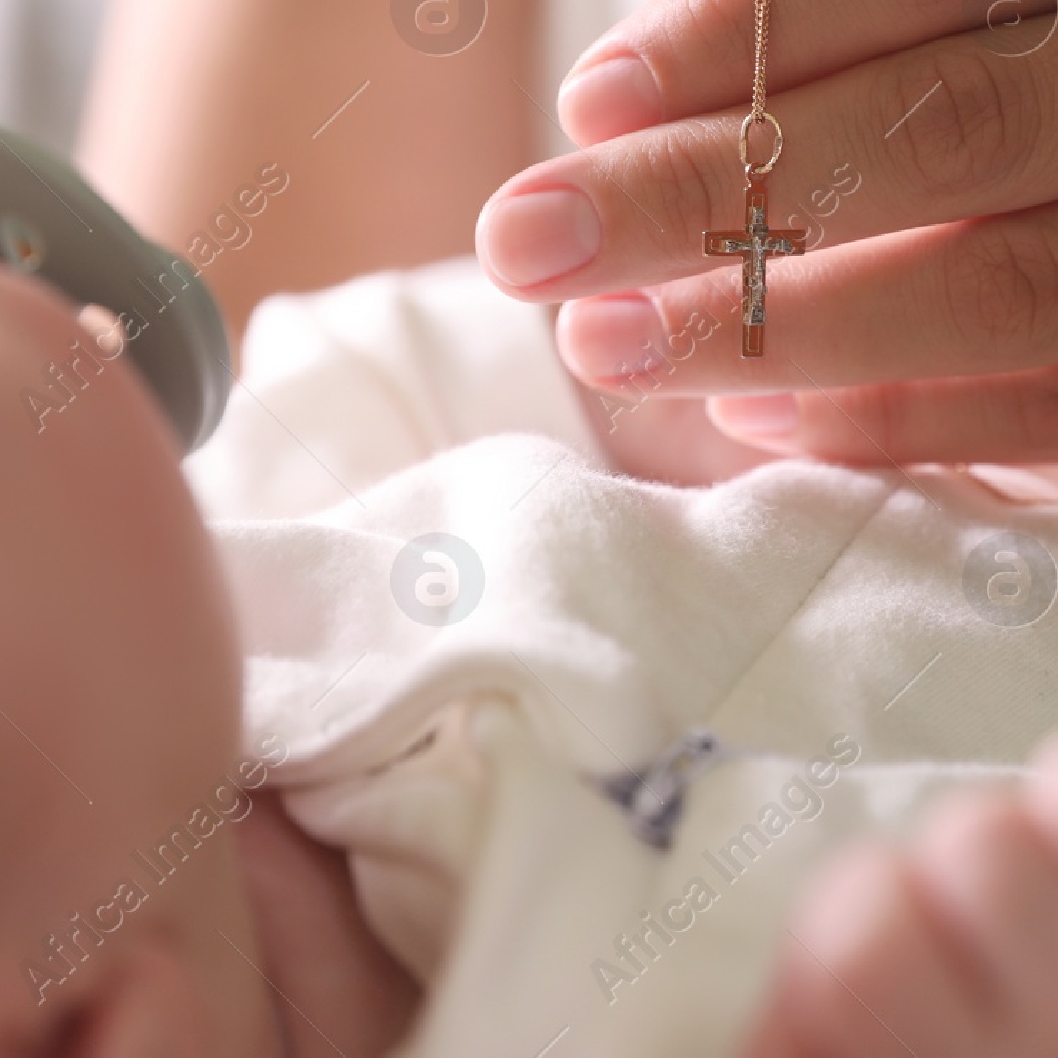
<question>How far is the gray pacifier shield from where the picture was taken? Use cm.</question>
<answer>18.5 centimetres.</answer>
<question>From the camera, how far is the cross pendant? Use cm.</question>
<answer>19.6 centimetres.</answer>
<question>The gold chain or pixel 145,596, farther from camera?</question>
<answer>The gold chain.</answer>
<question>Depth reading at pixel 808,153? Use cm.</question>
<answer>19.6 centimetres.</answer>
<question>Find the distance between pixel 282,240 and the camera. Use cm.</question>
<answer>28.1 centimetres.</answer>
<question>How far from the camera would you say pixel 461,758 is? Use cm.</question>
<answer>16.7 centimetres.</answer>
